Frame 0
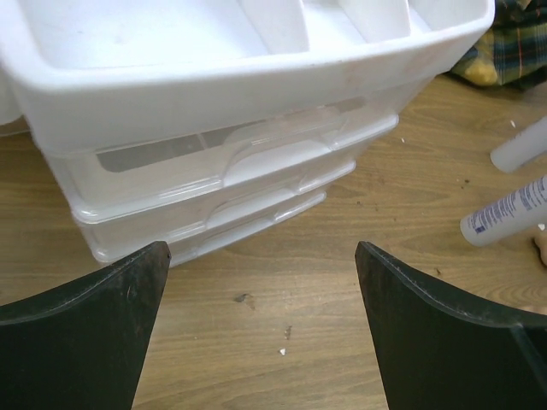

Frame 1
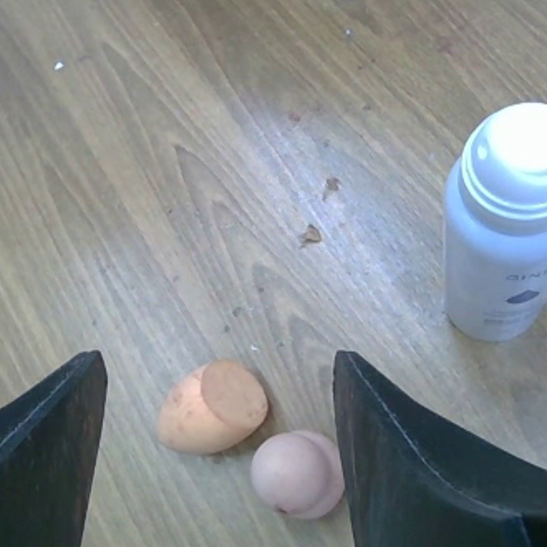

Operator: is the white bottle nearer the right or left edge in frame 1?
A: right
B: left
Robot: A
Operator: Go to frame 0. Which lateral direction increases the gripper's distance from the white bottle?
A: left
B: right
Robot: A
